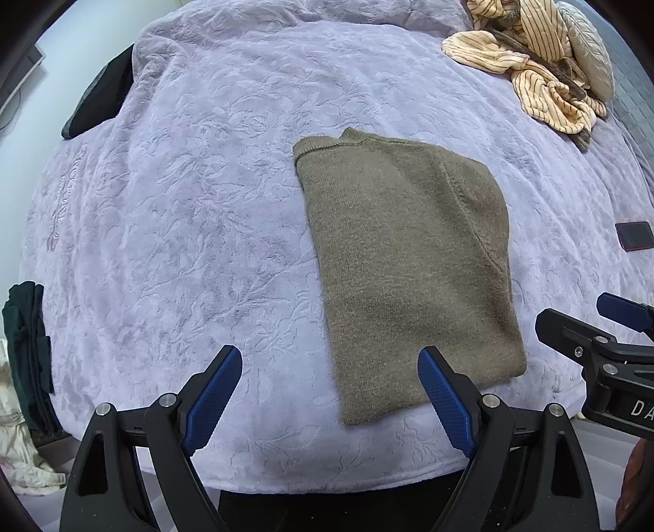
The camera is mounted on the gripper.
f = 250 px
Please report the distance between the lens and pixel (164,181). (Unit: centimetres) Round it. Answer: about 29 cm
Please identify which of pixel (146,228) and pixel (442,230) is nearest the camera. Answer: pixel (442,230)
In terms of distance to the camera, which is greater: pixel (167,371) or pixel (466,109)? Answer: pixel (466,109)
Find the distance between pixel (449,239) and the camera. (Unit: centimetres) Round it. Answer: about 24 cm
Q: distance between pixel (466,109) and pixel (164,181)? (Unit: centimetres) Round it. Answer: about 54 cm
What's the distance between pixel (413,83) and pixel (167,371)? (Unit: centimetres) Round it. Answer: about 60 cm
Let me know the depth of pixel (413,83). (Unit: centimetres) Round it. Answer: about 35 cm
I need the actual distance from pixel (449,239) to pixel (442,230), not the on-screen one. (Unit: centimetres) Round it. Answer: about 1 cm
